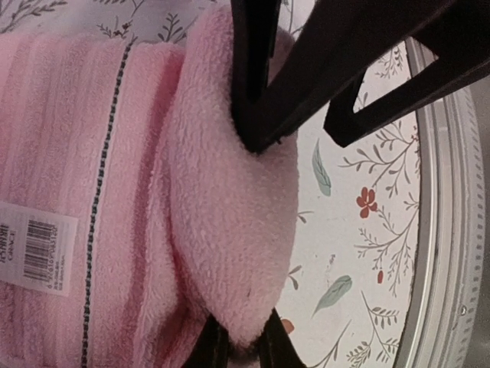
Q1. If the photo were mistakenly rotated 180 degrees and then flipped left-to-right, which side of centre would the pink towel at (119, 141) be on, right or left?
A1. Left

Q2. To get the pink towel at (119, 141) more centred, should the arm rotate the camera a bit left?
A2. Yes

